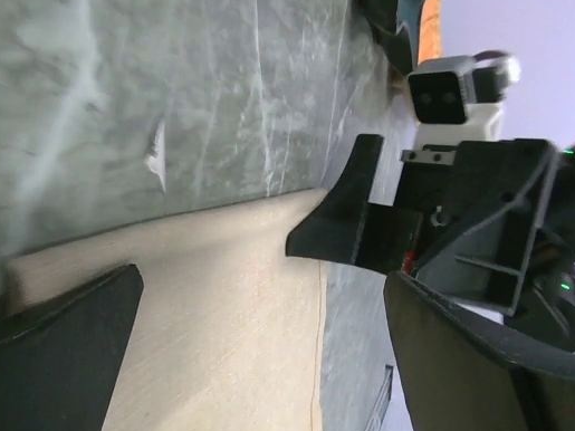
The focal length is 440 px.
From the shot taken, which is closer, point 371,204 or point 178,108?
point 178,108

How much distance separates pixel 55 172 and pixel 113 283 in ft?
0.118

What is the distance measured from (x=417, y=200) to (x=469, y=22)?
492mm

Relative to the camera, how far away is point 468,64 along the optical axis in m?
0.295

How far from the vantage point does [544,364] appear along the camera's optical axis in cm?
7.2

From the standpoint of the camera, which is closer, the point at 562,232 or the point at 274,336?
the point at 274,336

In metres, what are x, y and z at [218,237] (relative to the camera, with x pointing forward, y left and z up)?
(0.207, 0.033, -0.010)

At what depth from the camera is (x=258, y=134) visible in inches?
9.28

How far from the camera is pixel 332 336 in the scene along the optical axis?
412 mm

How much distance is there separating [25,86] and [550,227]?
34.0cm

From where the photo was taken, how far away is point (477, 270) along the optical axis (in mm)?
250

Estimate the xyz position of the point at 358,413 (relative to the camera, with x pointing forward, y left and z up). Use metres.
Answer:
(0.576, -0.095, -0.264)

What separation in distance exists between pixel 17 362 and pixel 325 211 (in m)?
0.236

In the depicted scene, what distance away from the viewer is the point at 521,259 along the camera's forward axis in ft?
0.813

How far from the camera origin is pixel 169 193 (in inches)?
6.75

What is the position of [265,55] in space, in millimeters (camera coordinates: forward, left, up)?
(233, 12, 85)

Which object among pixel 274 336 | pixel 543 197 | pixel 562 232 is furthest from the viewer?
pixel 562 232

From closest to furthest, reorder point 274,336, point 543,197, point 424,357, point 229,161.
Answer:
point 424,357 < point 229,161 < point 543,197 < point 274,336

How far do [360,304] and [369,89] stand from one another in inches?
9.47

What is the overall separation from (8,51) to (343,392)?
0.461 metres

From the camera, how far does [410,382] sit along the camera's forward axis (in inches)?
4.65

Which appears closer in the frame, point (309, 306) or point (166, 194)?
point (166, 194)

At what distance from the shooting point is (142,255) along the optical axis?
0.159 m
